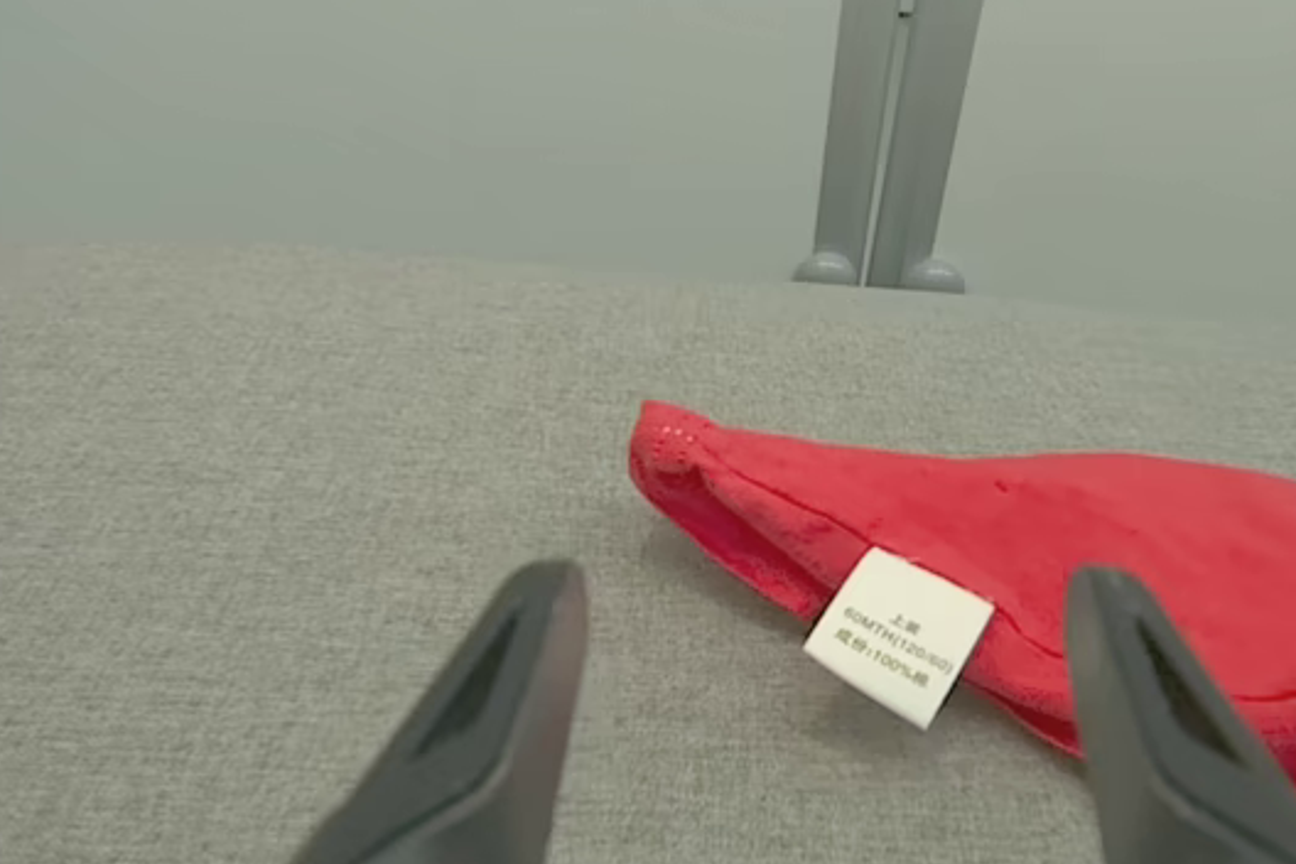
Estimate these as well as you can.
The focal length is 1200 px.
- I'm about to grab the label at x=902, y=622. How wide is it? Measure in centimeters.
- 2.5 cm.
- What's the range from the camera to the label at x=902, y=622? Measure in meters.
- 0.212 m.
